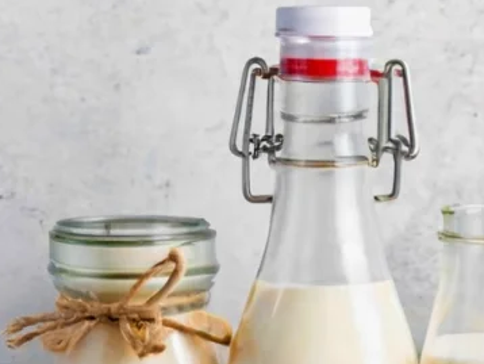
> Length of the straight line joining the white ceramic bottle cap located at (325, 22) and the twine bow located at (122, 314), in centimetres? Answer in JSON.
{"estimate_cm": 12.8}
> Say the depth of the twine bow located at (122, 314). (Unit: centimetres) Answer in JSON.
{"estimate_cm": 73.4}
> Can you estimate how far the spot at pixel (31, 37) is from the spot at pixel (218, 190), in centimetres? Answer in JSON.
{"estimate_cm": 10.0}
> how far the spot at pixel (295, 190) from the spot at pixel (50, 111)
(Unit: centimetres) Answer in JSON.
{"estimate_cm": 15.8}
